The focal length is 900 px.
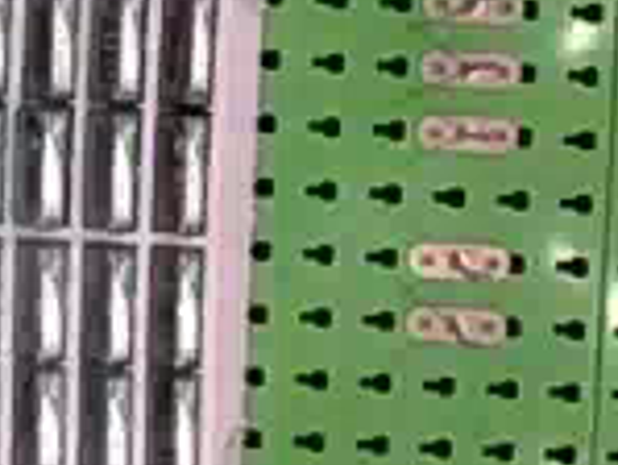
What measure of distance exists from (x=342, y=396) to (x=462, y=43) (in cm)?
29.1

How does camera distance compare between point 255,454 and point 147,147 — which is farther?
point 255,454

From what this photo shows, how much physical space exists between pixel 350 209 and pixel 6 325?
26.4cm

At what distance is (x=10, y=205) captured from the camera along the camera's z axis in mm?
561

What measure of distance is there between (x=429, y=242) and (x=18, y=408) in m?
0.313

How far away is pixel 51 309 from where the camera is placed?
566 millimetres

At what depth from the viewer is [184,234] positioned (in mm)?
556

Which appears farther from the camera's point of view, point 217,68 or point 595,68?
point 595,68

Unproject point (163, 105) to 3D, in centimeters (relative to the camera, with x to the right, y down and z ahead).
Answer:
(-8.8, -7.8, 55.1)

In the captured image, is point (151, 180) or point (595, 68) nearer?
point (151, 180)

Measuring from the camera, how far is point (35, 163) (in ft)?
1.830

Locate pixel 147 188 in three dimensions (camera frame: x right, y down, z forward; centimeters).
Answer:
(-9.7, -2.8, 55.5)

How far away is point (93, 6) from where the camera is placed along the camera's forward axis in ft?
1.788

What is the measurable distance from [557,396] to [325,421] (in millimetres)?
184

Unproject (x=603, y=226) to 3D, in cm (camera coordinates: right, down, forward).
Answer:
(23.0, -0.5, 68.6)

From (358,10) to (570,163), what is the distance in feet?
0.666

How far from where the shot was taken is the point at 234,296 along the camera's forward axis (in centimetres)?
66.1

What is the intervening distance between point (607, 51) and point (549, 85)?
52 mm

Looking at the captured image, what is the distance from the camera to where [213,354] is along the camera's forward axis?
597 mm

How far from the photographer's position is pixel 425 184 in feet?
2.275

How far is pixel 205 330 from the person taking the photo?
56.7cm
